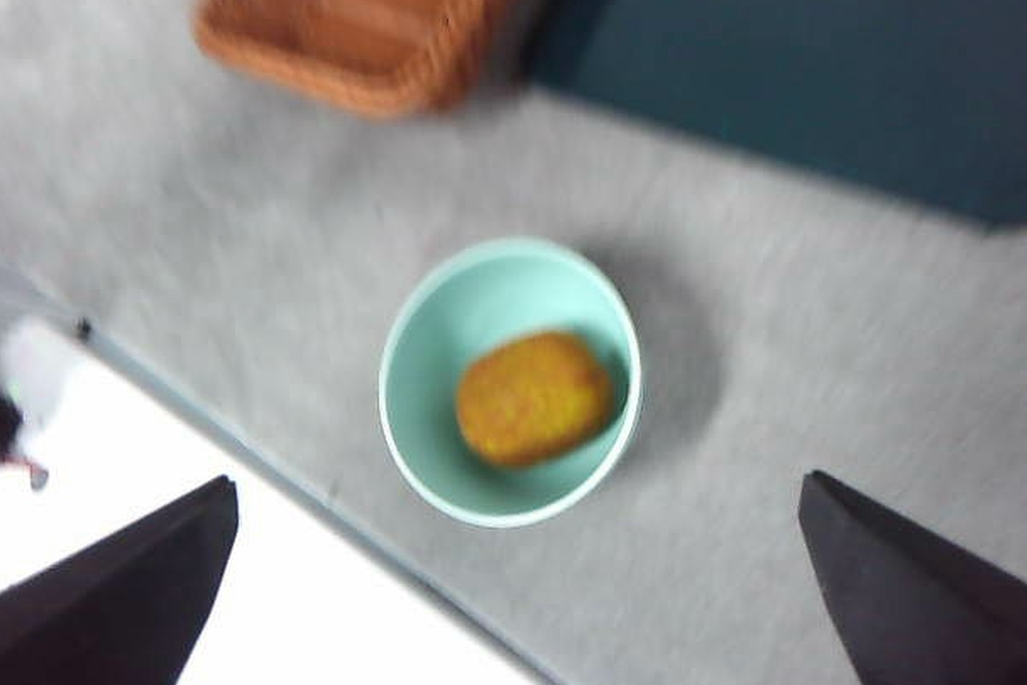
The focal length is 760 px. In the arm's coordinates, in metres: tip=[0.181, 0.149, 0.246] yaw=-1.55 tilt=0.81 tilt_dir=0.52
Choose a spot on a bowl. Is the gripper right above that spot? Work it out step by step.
Bowl: at (472, 308)
Where the gripper would land: (761, 543)
Offset right in the picture ~ -0.116 m
Offset up in the picture ~ 0.105 m
Picture right, in the arm's axes = (cos(yaw), sin(yaw)) = (cos(-1.55), sin(-1.55)) = (0.021, -1.000)
Picture up, in the arm's axes = (-sin(yaw), cos(yaw)) = (1.000, 0.021)
Move = offset right * picture right + offset up * picture up = -0.116 * (0.021, -1.000) + 0.105 * (1.000, 0.021) = (0.103, 0.118) m
Target = tip + move = (0.181, 0.149) + (0.103, 0.118) = (0.284, 0.267) m
Distance to move = sqrt(0.103**2 + 0.118**2) = 0.157 m
Lined up (within 0.02 m)? 0.157 >= 0.02, so no
